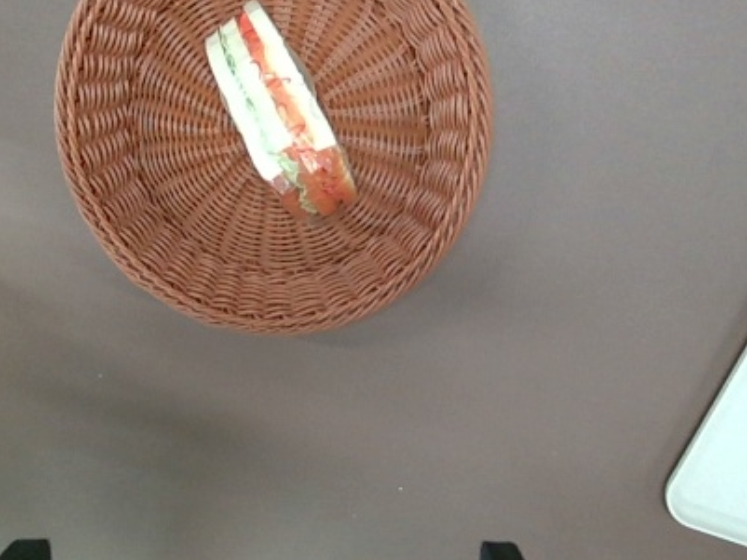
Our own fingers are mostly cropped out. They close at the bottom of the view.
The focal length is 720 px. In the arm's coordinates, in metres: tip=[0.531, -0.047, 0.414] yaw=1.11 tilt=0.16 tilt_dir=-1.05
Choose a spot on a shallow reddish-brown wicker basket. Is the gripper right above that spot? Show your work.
Shallow reddish-brown wicker basket: at (172, 172)
Spot straight below the gripper: (352, 235)
Offset right in the picture ≈ -0.133 m
Offset up in the picture ≈ 0.048 m
Picture right, in the arm's axes = (cos(yaw), sin(yaw)) = (cos(1.11), sin(1.11)) = (0.445, 0.896)
Picture up, in the arm's axes = (-sin(yaw), cos(yaw)) = (-0.896, 0.445)
Move = offset right * picture right + offset up * picture up = -0.133 * (0.445, 0.896) + 0.048 * (-0.896, 0.445) = (-0.102, -0.098) m
Goal = tip + move = (0.531, -0.047) + (-0.102, -0.098) = (0.429, -0.145) m
Distance to move = sqrt((-0.102)^2 + (-0.098)^2) = 0.141 m
Lined up (within 0.02 m)? 0.141 >= 0.02, so no
